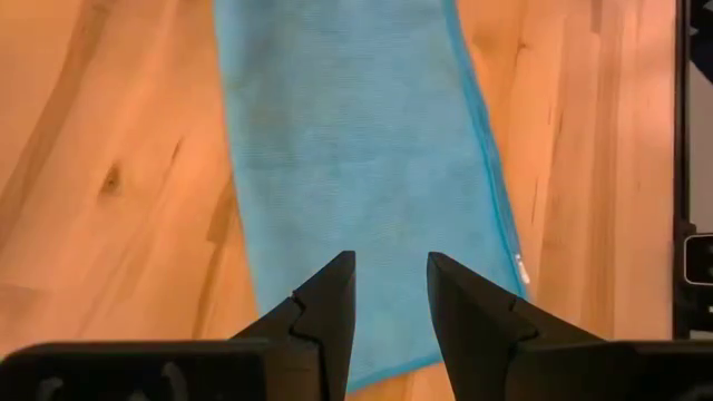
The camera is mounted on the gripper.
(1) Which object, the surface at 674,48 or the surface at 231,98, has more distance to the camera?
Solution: surface at 674,48
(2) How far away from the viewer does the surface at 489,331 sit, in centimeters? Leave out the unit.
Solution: 6.5
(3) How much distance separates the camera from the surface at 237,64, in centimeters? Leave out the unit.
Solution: 24.6
